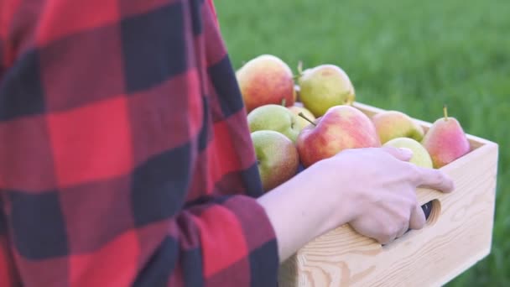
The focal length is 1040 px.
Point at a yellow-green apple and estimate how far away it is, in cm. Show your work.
Position in the image: (335, 134)
Edges: (298, 148), (372, 122)
Apparent size = sqrt((372 - 298)^2 + (148 - 122)^2) = 78 px
Real size: about 7.8 cm
Distance = focal length * real size / apparent size = 1040 * 7.8 / 78 = 104.0 cm
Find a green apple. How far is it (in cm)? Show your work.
Position in the image: (274, 158)
Edges: (268, 130), (281, 183)
Apparent size = sqrt((281 - 268)^2 + (183 - 130)^2) = 55 px
Real size: about 5.3 cm
Distance = focal length * real size / apparent size = 1040 * 5.3 / 55 = 100.2 cm
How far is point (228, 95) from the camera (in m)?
0.837
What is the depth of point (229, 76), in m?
0.829
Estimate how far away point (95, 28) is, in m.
0.722
